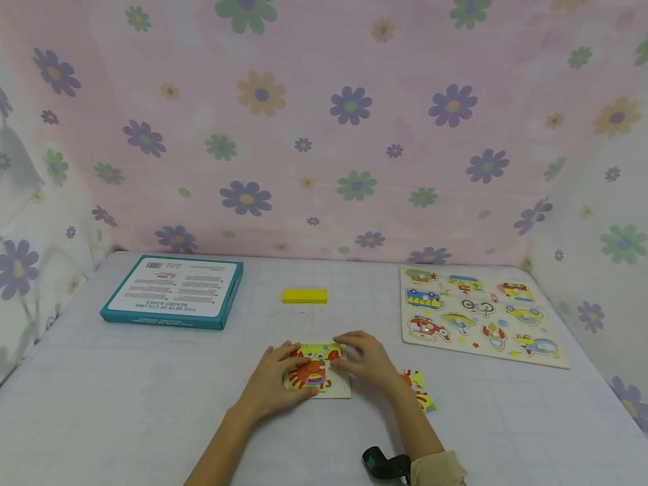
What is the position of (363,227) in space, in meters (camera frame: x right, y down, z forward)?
(0.082, -0.037, 0.671)

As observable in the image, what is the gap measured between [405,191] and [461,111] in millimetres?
169

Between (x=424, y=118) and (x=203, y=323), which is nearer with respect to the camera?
(x=424, y=118)

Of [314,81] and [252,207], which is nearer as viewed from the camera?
[314,81]

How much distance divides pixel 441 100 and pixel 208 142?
1.213ft

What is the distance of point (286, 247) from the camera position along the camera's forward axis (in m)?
0.726

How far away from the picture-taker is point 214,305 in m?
0.593

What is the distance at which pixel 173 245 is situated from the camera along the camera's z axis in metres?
0.735

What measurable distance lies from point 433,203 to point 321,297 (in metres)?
0.304

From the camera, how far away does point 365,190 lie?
1.958 feet

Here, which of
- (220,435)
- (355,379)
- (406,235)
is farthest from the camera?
(406,235)

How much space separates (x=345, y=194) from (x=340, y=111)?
16.6 cm

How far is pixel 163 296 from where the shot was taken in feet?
1.965

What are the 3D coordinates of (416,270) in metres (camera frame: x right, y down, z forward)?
(0.215, 0.071, 0.741)

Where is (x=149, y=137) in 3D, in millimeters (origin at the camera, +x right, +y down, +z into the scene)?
(-291, -196, 523)

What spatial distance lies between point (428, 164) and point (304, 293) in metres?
0.358

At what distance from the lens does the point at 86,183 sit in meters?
0.604

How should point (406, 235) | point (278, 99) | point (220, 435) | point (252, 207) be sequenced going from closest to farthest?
point (220, 435) < point (278, 99) < point (252, 207) < point (406, 235)

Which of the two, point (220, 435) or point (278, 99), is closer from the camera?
point (220, 435)

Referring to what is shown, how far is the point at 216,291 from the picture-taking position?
617 mm

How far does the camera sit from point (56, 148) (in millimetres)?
558

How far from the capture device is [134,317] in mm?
571

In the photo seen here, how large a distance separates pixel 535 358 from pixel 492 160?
0.402 metres
